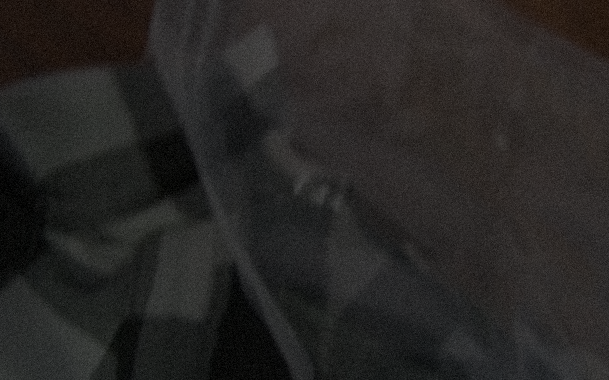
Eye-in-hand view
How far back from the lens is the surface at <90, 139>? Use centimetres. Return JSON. {"result_cm": 15.7}
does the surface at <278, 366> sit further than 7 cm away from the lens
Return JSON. {"result": true}
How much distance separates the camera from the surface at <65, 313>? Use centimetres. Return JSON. {"result_cm": 16.4}
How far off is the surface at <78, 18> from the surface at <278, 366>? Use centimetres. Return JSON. {"result_cm": 17.6}
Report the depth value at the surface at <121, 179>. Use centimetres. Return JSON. {"result_cm": 16.4}
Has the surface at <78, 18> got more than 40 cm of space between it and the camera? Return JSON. {"result": false}
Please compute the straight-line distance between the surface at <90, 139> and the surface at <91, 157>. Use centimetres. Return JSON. {"result_cm": 0.6}
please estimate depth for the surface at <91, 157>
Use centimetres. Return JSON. {"result_cm": 15.9}
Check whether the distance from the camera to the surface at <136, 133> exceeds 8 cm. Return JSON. {"result": true}
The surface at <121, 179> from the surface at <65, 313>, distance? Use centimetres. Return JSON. {"result_cm": 5.1}
